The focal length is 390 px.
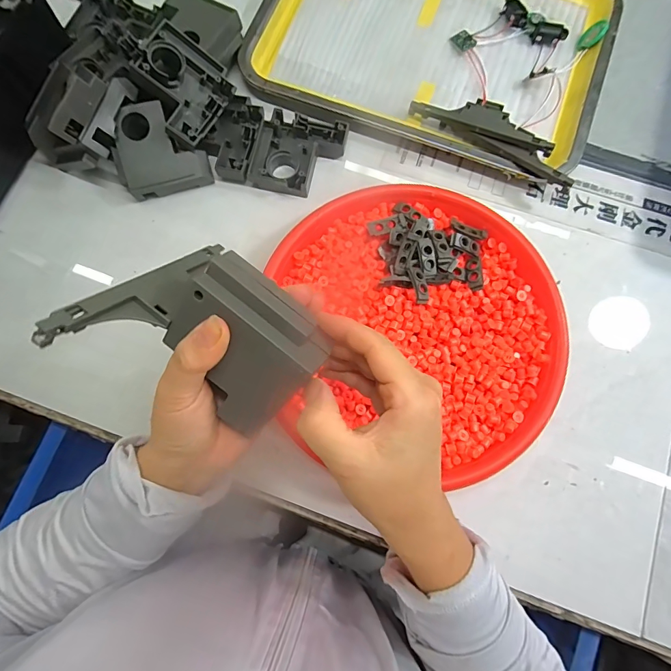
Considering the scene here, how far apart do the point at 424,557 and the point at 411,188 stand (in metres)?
0.29

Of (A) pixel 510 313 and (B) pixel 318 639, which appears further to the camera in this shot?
(A) pixel 510 313

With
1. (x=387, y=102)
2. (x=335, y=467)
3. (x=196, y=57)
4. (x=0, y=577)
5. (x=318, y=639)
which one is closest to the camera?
(x=335, y=467)

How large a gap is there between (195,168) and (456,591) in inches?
15.28

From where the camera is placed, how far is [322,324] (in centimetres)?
21.8

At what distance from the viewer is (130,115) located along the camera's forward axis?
353 mm

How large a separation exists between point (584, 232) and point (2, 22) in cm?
53.1

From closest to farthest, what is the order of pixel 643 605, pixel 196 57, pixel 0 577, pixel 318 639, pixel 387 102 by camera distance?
pixel 318 639, pixel 0 577, pixel 643 605, pixel 196 57, pixel 387 102

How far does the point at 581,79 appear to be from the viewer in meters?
0.40

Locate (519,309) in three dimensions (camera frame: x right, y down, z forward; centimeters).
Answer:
(15.8, -2.3, 33.8)

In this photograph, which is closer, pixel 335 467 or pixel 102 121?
pixel 335 467

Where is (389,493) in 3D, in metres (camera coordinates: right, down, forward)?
(0.026, 0.076, 0.189)

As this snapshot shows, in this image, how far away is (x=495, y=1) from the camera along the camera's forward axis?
430 mm

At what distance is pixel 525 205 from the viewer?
0.39 m

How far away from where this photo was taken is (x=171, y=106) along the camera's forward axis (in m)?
0.35

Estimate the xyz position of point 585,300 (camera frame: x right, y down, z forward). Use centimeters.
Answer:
(23.4, -3.3, 36.8)

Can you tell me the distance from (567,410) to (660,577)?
0.470ft

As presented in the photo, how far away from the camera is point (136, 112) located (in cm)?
35.4

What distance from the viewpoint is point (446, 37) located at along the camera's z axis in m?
0.42

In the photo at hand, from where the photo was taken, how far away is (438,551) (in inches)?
8.34

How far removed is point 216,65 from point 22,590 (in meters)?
0.43

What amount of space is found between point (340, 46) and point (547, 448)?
0.45 meters

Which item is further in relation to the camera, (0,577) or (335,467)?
(0,577)
